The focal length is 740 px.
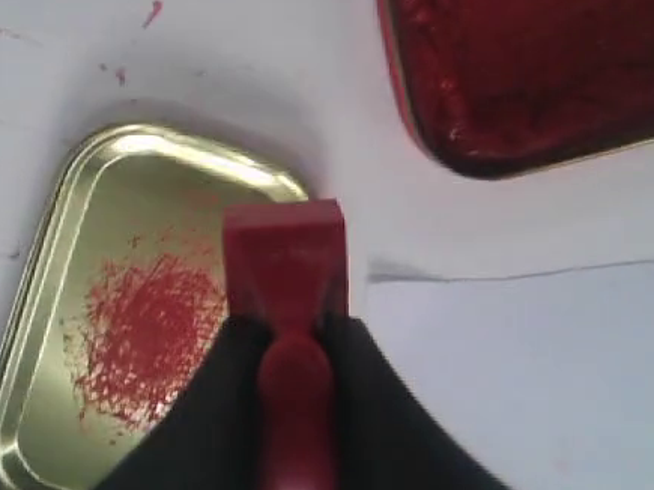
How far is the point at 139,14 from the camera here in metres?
0.21

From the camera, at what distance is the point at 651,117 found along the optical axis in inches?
8.63

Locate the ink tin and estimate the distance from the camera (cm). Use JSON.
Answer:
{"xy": [394, 42], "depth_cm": 21.1}

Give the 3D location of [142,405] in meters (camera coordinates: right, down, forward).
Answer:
(-0.060, 0.052, 0.245)

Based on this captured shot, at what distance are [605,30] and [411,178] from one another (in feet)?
0.24

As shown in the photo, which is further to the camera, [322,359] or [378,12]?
[378,12]

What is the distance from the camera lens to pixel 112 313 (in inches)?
9.29

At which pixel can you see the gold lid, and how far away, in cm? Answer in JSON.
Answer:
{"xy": [50, 314], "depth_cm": 23.4}

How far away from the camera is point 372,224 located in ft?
0.78

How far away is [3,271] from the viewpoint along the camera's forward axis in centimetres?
22.9

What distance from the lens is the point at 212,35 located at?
21.8 centimetres

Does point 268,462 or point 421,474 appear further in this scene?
point 268,462

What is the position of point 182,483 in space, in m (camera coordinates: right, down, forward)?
(-0.014, 0.023, 0.074)

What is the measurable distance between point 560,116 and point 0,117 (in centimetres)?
16.7

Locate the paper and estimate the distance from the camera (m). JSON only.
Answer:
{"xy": [540, 388], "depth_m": 0.257}

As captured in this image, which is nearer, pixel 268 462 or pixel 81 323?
pixel 268 462

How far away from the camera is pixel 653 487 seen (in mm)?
269

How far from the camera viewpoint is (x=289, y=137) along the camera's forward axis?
228 mm

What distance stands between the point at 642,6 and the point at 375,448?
0.630ft

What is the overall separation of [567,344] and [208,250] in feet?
0.40
